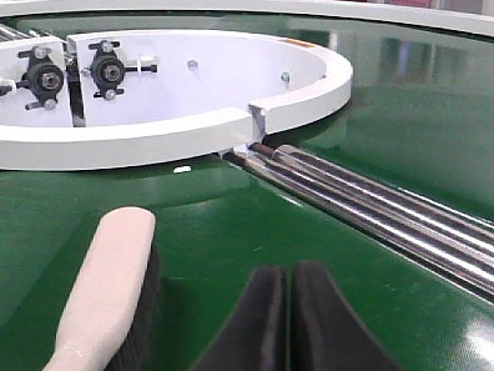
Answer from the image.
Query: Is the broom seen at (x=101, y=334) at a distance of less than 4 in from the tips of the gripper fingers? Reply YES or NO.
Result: NO
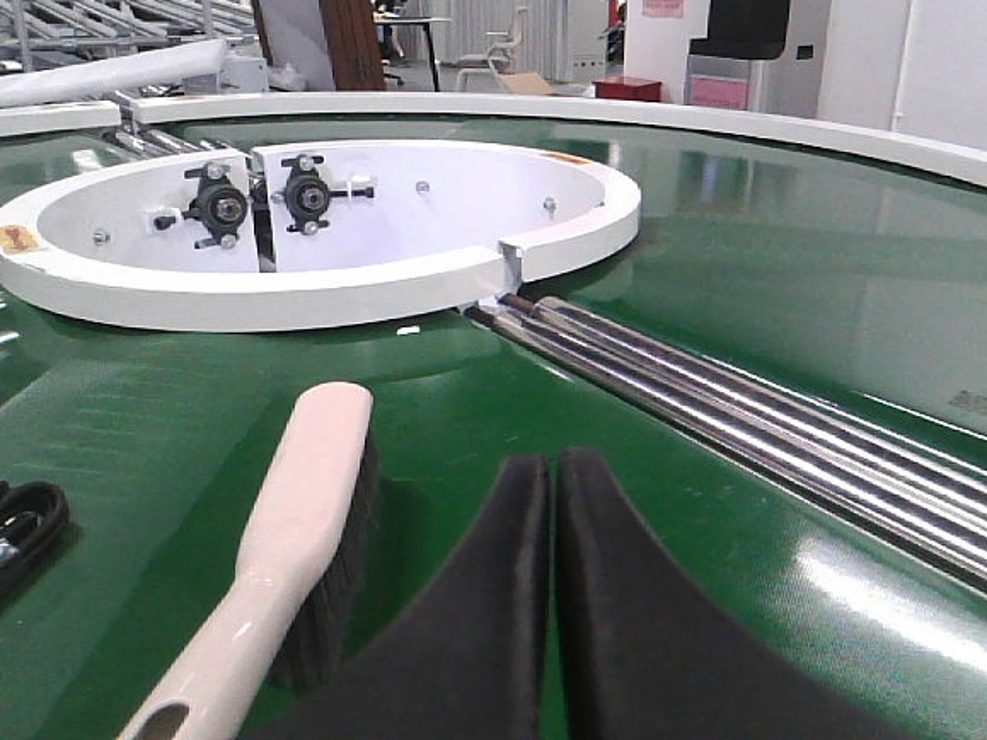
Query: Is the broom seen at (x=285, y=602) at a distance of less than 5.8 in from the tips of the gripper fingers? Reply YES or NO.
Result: NO
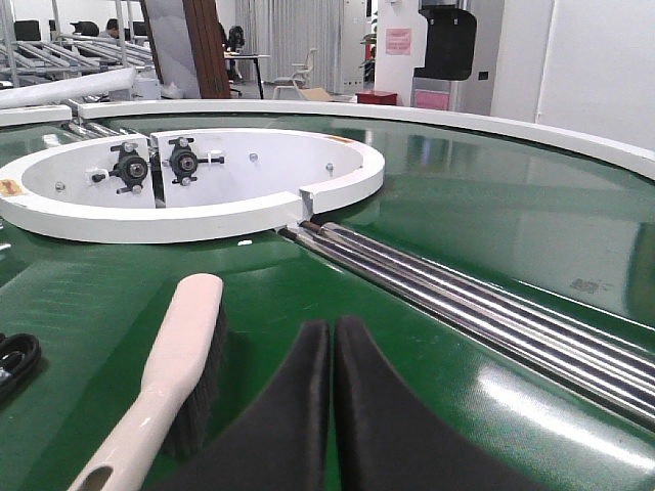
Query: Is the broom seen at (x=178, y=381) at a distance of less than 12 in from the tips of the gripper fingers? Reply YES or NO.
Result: YES
